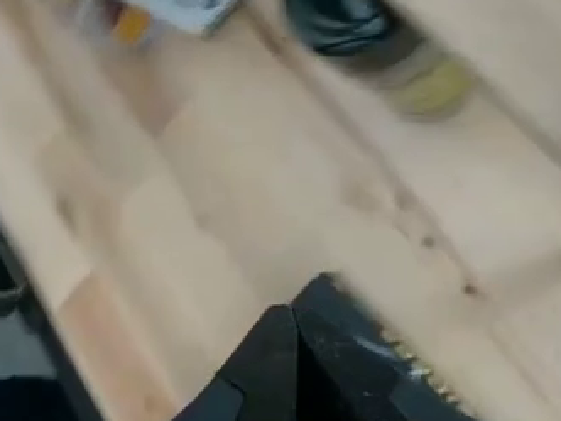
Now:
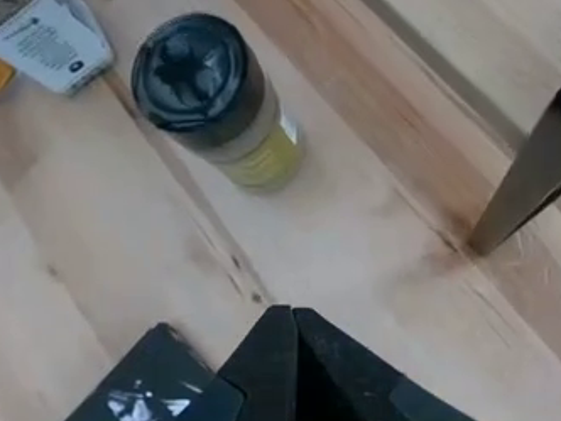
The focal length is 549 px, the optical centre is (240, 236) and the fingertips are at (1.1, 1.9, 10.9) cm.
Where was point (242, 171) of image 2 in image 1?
[411, 96]
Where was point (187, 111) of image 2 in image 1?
[346, 30]
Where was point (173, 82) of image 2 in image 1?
[322, 1]
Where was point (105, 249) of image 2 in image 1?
[257, 197]
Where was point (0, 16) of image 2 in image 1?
out of view
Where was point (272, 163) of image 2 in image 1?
[441, 90]
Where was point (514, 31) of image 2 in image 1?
out of view
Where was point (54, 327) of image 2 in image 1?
[210, 279]
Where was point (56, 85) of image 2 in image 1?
[192, 26]
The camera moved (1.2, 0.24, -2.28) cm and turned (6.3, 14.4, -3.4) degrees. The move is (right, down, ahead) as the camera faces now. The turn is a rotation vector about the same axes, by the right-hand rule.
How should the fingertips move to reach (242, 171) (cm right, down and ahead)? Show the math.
In image 1: (411, 96)
Lens distortion: small
Corrected for the turn = (411, 96) rotated by (-6.3, -14.4, 3.4) degrees = (272, 170)
Parallax in x = 272 − 242 = 30 px
Pixels from centre = 272 − 240 = 32 px
Depth = (focal length × move right − pixels from centre × move ahead) / parallax = (549 × 1.2 − 32 × (-2.28)) / 30 = (658.8 − (-72.96)) / 30 = 731.76 / 30 = 24.4 cm
Right of the camera = (x − centre x) × depth / focal length = (242 − 240) × 24.4 / 549 = 0.1 cm
Down from the camera = (y − centre y) × depth / focal length = (171 − 236) × 24.4 / 549 = -2.9 cm
From the fingertips = (right, down, depth) − fingertips = (0.1, -2.9, 24.4) − (1.1, 1.9, 10.9) = (-1.0, -4.8, 13.5) cm
Between the fingers? no
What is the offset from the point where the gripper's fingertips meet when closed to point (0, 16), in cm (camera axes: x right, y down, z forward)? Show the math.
In image 1: out of view, so can't triangulate
Depth ≈ 24.8 cm
Right of the camera ≈ -11.0 cm
Down from the camera ≈ -10.1 cm
From the fingertips = (right, down, depth) − fingertips = (-11.0, -10.1, 24.8) − (1.1, 1.9, 10.9) = (-12.1, -12.0, 13.9) cm
Between the fingers? no
